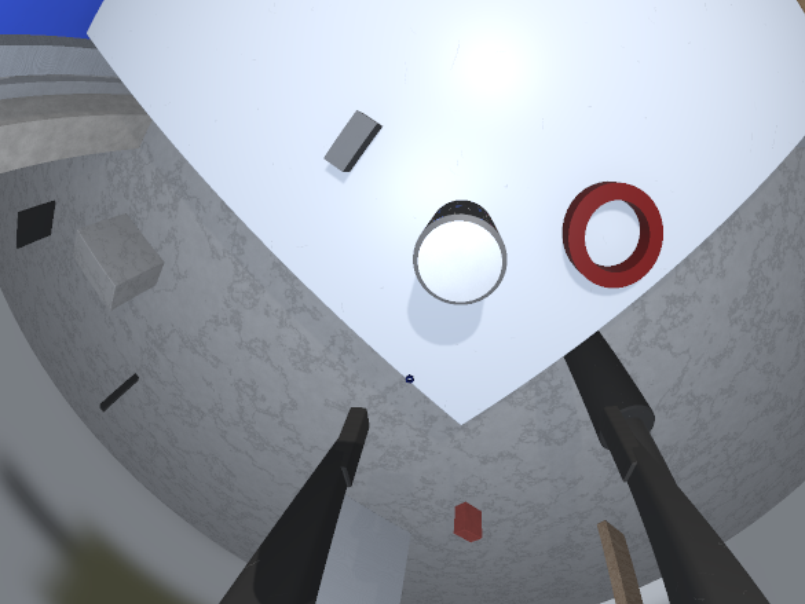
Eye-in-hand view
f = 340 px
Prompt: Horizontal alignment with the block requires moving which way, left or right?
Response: Left

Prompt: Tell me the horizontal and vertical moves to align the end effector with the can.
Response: 0.7 centimetres to the left, 1.1 centimetres up

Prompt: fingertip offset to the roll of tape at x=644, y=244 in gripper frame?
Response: 19.4 centimetres to the right, 1.0 centimetres up, 25.1 centimetres forward

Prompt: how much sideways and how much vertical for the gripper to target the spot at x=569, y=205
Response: 10.7 centimetres to the right, 4.0 centimetres up

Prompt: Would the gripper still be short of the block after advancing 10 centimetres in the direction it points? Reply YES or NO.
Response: YES

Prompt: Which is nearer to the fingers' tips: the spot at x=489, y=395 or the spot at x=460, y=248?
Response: The spot at x=460, y=248

